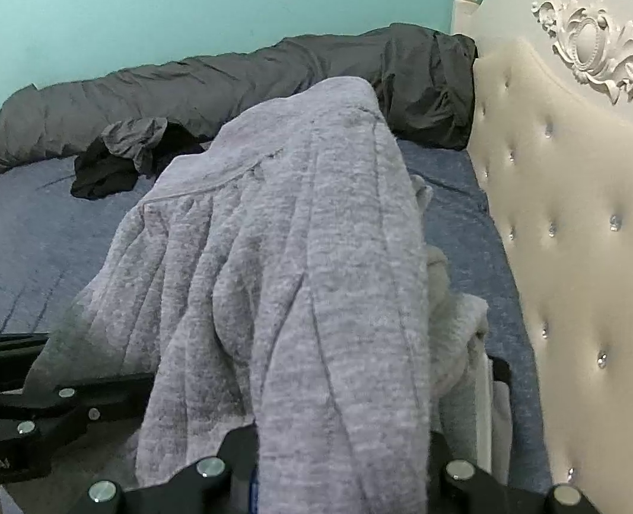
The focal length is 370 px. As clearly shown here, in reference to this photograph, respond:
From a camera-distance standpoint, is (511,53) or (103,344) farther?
(511,53)

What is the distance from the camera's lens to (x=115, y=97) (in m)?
0.93

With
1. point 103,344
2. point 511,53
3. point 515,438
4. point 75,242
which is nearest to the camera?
point 103,344

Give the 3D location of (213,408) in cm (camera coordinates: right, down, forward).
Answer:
(-3.7, 5.2, 11.6)

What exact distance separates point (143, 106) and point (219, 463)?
1074 millimetres

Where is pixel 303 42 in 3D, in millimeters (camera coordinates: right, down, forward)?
(-44, -615, 908)

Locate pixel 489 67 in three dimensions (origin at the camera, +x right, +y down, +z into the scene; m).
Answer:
(0.343, -0.402, 0.615)

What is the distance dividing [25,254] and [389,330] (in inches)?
35.68

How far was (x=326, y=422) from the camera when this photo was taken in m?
0.07

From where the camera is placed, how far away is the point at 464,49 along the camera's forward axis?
0.70 m

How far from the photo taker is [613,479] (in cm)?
20.2

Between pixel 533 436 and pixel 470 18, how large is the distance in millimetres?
978

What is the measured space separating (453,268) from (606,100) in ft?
1.12

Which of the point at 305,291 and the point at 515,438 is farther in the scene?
the point at 515,438

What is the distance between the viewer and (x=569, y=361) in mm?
330

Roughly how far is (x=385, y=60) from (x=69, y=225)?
0.82 meters

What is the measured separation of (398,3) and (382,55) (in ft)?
1.02

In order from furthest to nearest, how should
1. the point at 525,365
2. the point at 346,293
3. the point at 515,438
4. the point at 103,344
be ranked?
1. the point at 525,365
2. the point at 515,438
3. the point at 103,344
4. the point at 346,293

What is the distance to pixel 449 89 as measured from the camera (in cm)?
70.1

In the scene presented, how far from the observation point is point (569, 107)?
1.163 feet

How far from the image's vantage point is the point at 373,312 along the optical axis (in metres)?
0.09

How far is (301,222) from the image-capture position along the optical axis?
0.350 ft
